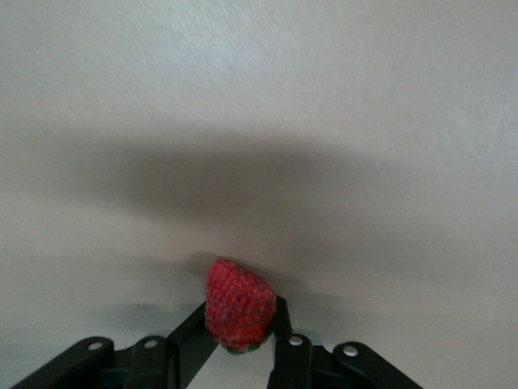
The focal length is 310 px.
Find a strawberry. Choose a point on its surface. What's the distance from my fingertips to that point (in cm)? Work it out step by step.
Where the fingertips would meet: pixel (241, 316), depth ≈ 16.4 cm
Strawberry: pixel (237, 304), depth ≈ 12.8 cm
Forward = object depth - fingertip depth = 12.8 - 16.4 = -3.6 cm
Right of the fingertips ≈ 0.0 cm
Down from the fingertips ≈ -1.9 cm
Straight-line distance = √(forward² + right² + down²) = √((-3.6)² + 0.0² + (-1.9)²) = 4.1 cm
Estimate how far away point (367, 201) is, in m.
0.142
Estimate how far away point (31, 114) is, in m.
0.119
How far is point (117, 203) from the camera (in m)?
0.132
